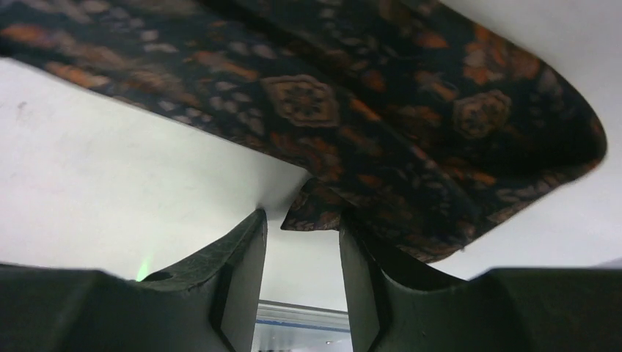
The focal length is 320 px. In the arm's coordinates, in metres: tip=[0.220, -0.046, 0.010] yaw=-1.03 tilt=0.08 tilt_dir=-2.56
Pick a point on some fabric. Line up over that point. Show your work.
Fabric: pixel (437, 128)
Spot straight below the gripper: (302, 214)
Error right in the picture ≈ 0.042 m
Error up in the picture ≈ 0.062 m
Picture right, in the arm's axes = (cos(yaw), sin(yaw)) = (cos(-1.03), sin(-1.03)) = (0.515, -0.857)
Picture up, in the arm's axes = (-sin(yaw), cos(yaw)) = (0.857, 0.515)
Move = error right · picture right + error up · picture up = 0.042 · (0.515, -0.857) + 0.062 · (0.857, 0.515) = (0.075, -0.004) m
Target = tip + move = (0.220, -0.046) + (0.075, -0.004) = (0.295, -0.050) m
Distance to move = √(0.075² + (-0.004)²) = 0.075 m
Lined up before moving (within 0.02 m)? 0.075 ≥ 0.02, so no
